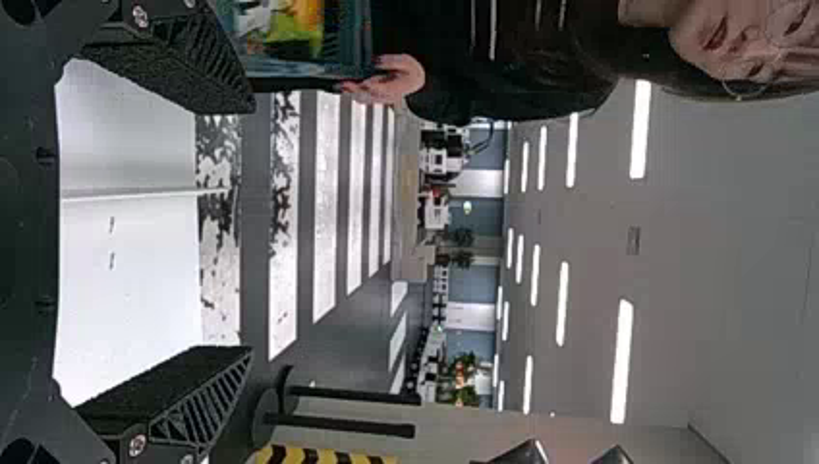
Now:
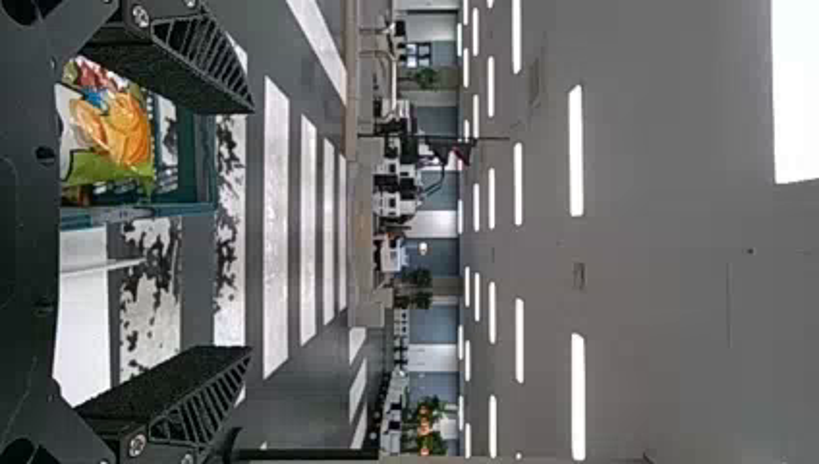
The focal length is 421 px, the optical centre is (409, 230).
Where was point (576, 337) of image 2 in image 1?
[625, 304]
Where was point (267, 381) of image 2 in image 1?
[316, 326]
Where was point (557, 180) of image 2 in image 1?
[617, 140]
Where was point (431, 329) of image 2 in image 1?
[470, 288]
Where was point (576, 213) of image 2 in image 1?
[636, 176]
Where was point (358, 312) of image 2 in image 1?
[401, 266]
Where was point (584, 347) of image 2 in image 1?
[633, 314]
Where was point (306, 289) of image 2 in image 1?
[353, 240]
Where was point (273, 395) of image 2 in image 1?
[320, 339]
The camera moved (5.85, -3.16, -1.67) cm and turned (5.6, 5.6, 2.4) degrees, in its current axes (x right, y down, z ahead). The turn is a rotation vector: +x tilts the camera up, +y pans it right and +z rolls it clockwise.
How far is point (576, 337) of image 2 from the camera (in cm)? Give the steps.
Match in image 1: (625, 304)
Lens distortion: small
Without the rotation = (625, 304) rotated by (-5.6, -5.6, -2.4) degrees = (583, 335)
Shift in x = 583 − 576 = 7 px, too small to triangulate
Depth by eye ≈ 406.6 cm
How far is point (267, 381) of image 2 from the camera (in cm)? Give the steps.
Match in image 1: (316, 326)
Lens distortion: small
Without the rotation = (316, 326) rotated by (-5.6, -5.6, -2.4) degrees = (274, 379)
Shift in x = 274 − 267 = 7 px, too small to triangulate
Depth by eye ≈ 309.8 cm
